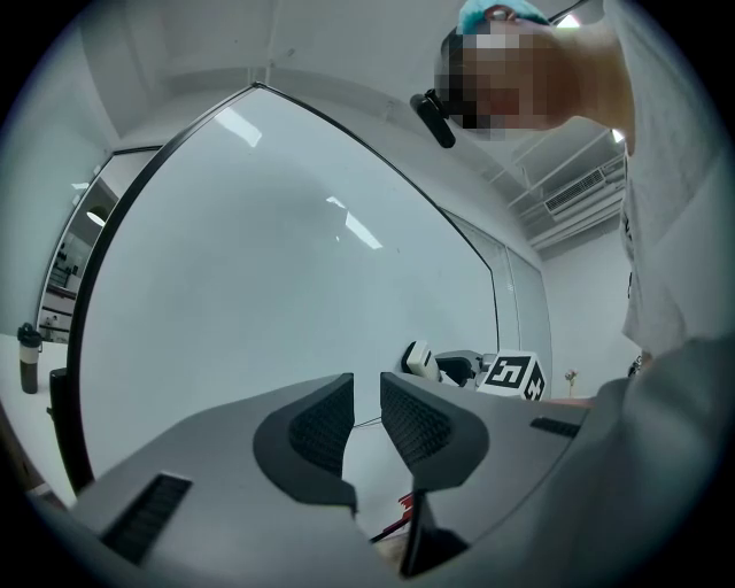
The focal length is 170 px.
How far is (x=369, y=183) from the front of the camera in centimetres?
32.4

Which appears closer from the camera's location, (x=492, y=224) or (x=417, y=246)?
(x=417, y=246)

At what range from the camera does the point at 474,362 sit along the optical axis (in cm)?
26.4

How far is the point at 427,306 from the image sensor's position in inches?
14.41

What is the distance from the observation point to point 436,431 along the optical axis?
0.060 m

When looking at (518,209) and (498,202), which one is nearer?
(498,202)

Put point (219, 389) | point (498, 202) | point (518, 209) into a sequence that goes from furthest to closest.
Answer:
1. point (518, 209)
2. point (498, 202)
3. point (219, 389)

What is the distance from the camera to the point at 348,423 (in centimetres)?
8.8

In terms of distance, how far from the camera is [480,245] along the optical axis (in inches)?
54.38

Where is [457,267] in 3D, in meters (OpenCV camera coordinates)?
(0.289, -0.082, 0.515)

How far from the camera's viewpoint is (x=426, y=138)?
5.038 feet

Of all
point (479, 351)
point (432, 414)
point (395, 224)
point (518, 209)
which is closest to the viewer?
point (432, 414)

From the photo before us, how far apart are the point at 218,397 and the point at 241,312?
0.093 meters

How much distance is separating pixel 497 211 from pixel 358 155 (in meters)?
2.203

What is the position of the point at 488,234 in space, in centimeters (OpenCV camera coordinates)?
(119.4, -56.8, 145.9)

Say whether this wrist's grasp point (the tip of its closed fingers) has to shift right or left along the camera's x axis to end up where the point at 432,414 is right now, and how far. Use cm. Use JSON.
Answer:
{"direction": "right", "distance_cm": 2.1}

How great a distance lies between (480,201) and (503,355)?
6.611 feet

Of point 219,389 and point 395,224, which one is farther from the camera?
point 395,224

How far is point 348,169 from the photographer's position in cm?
29.5

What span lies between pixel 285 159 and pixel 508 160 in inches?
102.91

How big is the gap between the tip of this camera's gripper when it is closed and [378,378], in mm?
163

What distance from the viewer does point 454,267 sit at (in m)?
0.499

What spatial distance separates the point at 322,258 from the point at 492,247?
1816mm

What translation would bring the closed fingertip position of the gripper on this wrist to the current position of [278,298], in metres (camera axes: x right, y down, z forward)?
(-0.111, -0.047, 0.077)

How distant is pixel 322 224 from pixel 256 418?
0.243 meters

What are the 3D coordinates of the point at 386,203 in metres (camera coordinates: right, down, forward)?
(0.041, -0.189, 0.344)

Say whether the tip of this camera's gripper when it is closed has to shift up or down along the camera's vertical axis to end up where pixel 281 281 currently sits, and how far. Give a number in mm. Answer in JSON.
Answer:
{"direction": "up", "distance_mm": 66}
